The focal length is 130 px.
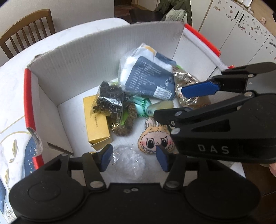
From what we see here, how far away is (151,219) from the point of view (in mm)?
39

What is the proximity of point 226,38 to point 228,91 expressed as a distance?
168.3 cm

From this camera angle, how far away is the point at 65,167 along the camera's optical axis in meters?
0.073

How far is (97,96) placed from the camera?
0.559 feet

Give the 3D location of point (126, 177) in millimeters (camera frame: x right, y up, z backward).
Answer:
(-14, -86, -172)

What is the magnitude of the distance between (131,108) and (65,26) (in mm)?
1104

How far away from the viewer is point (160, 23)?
0.554 ft

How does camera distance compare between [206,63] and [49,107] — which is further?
[206,63]

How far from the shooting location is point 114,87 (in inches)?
7.06

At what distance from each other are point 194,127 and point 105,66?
0.586 ft

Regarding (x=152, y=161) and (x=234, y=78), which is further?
(x=152, y=161)

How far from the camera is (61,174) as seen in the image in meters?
0.060

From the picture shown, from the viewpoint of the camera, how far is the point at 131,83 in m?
0.191

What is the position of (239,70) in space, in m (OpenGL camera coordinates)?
(0.118, 0.054, -0.103)

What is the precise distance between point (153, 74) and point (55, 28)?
1076 mm

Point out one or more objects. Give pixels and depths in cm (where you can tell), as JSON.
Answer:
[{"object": "crumpled clear plastic bag", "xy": [128, 161]}, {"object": "large blue-and-white tissue pack", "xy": [148, 77], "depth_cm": 19.7}, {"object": "yellow carton", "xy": [96, 121], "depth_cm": 17.1}, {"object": "brown woven ring", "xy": [127, 121]}]

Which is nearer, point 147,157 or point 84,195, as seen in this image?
point 84,195

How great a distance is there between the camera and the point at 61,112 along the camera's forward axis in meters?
0.203
